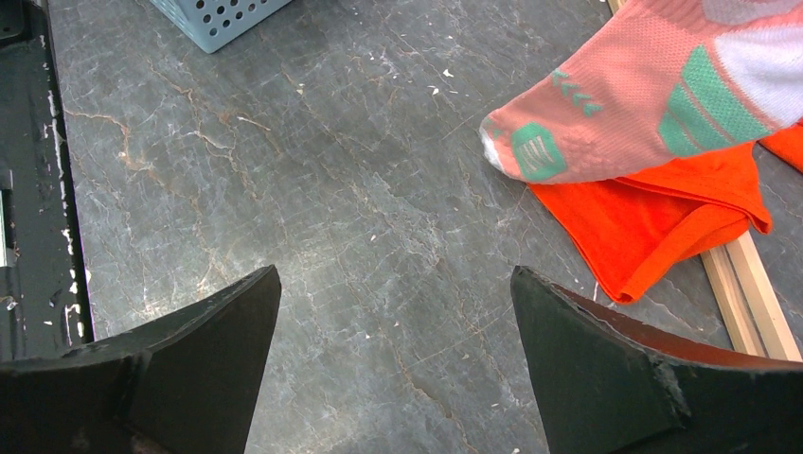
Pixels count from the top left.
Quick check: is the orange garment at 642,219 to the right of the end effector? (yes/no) yes
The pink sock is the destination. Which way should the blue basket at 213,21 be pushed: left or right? right
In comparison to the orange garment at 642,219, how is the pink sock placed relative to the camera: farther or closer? closer
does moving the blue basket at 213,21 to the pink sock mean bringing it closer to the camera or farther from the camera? closer
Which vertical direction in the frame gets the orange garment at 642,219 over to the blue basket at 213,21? up
